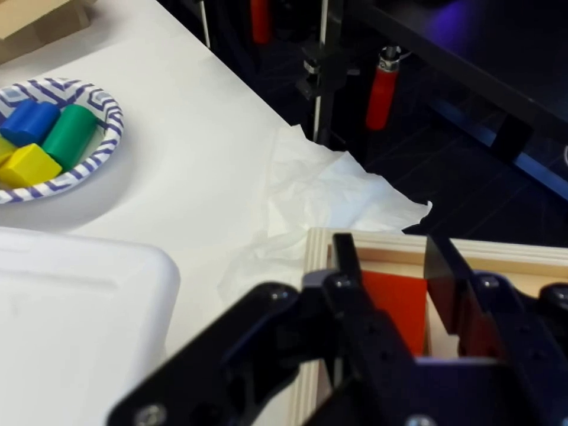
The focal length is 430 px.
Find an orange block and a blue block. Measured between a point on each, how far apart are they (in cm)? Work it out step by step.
Orange block: pixel (397, 291), depth ≈ 16.0 cm
Blue block: pixel (26, 128), depth ≈ 37.7 cm
Difference in the image plane ≈ 29.7 cm
Depth difference = 37.7 − 16.0 = 21.7 cm
Total distance = √(difference in the image plane² + depth difference²) = √(29.7² + 21.7²) = 36.8 cm
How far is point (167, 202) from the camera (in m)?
0.39
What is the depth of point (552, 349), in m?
0.09
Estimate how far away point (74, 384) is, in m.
0.18
